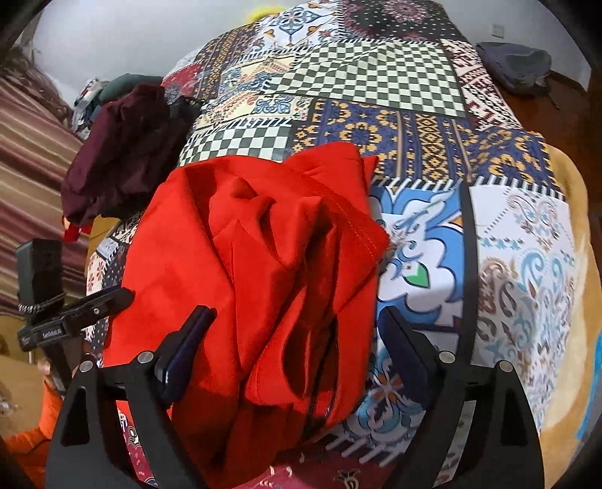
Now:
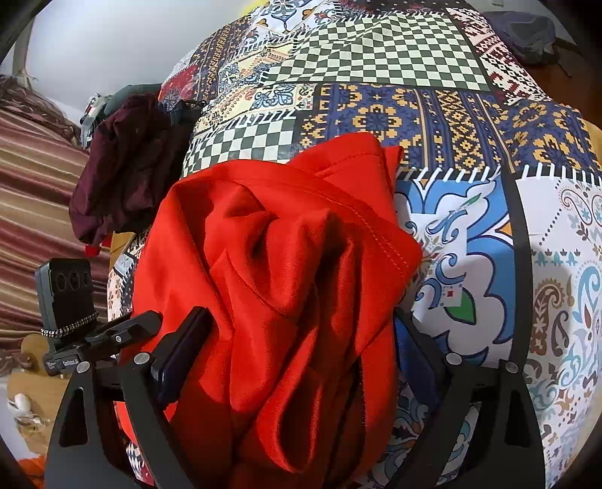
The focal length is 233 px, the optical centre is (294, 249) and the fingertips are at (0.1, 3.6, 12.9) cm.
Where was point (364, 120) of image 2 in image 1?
[350, 134]
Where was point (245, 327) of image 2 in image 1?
[247, 285]
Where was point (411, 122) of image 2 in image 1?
[390, 139]
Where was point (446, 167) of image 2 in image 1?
[414, 178]
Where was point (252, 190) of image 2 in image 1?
[249, 182]
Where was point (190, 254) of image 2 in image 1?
[195, 227]
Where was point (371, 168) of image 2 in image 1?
[352, 172]
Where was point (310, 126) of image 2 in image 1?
[303, 135]
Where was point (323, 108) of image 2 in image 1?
[316, 121]
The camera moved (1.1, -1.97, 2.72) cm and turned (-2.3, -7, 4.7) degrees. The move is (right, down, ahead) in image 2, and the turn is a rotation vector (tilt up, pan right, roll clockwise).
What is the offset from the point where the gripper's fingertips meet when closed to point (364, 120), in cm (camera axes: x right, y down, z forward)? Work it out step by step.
In image 1: (350, 134)
Lens distortion: too large to triangulate
Depth: about 16.6 cm
Right of the camera: about 5.8 cm
Down from the camera: about -10.8 cm
Offset = (right, down, depth) - fingertips = (5.8, -10.8, 16.6) - (0.1, 3.6, 12.9) = (5.7, -14.4, 3.7) cm
If I closed now, would that point be between the fingertips? no
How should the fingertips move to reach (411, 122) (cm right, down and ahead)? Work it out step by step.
In image 1: (390, 139)
Lens distortion: too large to triangulate
Depth: about 14.9 cm
Right of the camera: about 9.4 cm
Down from the camera: about -10.3 cm
Offset = (right, down, depth) - fingertips = (9.4, -10.3, 14.9) - (0.1, 3.6, 12.9) = (9.3, -13.9, 2.0) cm
If I closed now, would that point be between the fingertips? no
